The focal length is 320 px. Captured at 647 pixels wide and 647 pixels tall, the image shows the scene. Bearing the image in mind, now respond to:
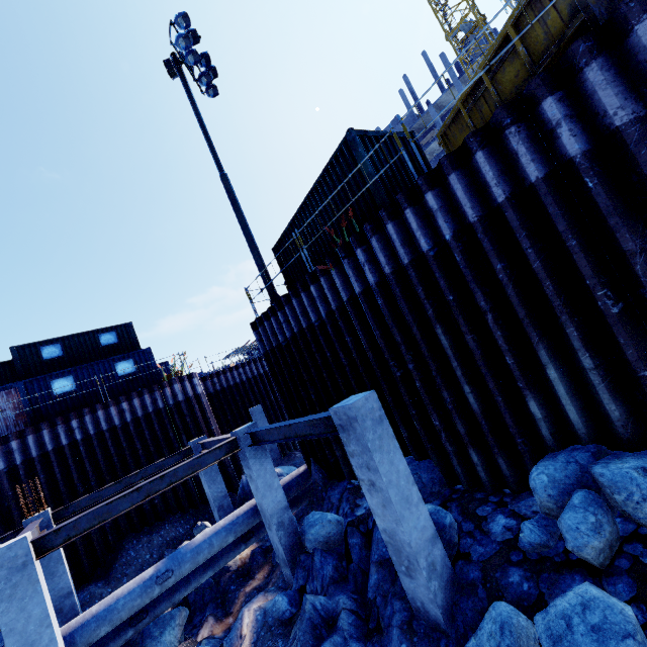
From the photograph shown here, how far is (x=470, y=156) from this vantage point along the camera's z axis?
5312 mm

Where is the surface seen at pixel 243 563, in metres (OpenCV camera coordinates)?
(-2.78, 8.31, 11.20)

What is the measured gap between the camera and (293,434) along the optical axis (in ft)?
23.7

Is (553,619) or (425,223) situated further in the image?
(425,223)

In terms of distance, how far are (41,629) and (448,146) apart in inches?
511

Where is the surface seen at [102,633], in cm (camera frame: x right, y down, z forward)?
(-520, 730, 762)

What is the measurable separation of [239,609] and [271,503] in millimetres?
3747

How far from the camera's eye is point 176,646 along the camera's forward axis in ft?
28.3

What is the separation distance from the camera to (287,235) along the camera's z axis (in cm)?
1187

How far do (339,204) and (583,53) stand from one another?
5.82m

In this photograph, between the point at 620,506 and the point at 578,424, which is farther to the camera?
the point at 578,424

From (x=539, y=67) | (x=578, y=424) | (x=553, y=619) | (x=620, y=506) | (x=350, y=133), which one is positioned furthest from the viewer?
(x=350, y=133)

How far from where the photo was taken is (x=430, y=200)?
5910 mm

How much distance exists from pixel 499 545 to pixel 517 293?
4037 millimetres

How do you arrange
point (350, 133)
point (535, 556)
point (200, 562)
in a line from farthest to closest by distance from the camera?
point (200, 562)
point (350, 133)
point (535, 556)

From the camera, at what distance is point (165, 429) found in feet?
54.1

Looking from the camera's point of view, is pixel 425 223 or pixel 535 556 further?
pixel 425 223

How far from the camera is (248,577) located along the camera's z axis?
34.8ft

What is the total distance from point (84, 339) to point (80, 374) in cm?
373

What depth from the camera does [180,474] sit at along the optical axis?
8047 mm

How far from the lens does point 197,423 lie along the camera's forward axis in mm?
17438

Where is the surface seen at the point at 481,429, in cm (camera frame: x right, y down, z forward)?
(307, 205, 627)

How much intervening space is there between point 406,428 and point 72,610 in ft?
36.6
